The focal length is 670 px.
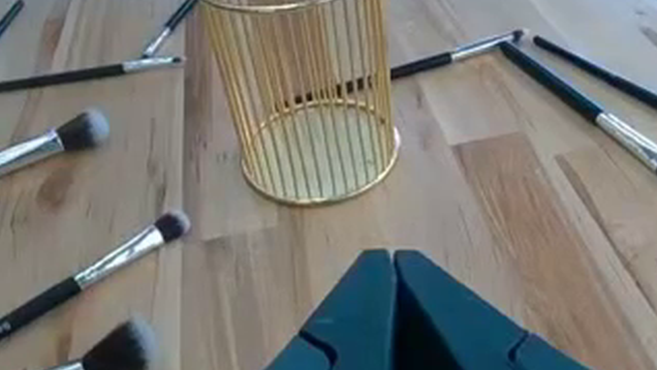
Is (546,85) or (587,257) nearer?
(587,257)

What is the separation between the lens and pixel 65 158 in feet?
1.194

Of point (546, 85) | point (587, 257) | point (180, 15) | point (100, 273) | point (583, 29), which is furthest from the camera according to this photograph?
point (180, 15)

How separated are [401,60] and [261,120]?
0.432ft

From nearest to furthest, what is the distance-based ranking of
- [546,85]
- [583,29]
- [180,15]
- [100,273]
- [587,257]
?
[587,257], [100,273], [546,85], [583,29], [180,15]

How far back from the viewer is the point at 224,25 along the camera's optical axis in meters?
0.266

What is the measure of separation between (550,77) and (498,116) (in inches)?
1.55

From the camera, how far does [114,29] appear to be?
0.471 metres

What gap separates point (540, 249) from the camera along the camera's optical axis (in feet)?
0.911

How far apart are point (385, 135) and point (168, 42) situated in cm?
20.2

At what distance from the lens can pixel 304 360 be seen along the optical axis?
7.0cm

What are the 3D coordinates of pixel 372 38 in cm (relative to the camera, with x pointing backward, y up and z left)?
(-27.6, 6.1, -1.8)

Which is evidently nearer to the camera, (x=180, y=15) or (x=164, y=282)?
(x=164, y=282)

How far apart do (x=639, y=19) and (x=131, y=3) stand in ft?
1.153

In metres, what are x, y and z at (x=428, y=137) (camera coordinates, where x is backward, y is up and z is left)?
(-0.341, 0.024, -0.051)

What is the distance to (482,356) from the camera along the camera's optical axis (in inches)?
2.80

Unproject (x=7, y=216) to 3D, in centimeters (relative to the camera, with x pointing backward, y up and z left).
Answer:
(-33.5, -1.5, 15.9)

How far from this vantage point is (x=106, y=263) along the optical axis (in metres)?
0.296

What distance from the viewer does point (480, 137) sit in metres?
0.336

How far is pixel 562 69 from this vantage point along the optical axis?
37.1 cm

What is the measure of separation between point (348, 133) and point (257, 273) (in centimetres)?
7.3

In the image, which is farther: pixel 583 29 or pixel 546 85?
pixel 583 29

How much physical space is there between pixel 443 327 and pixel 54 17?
0.492 metres
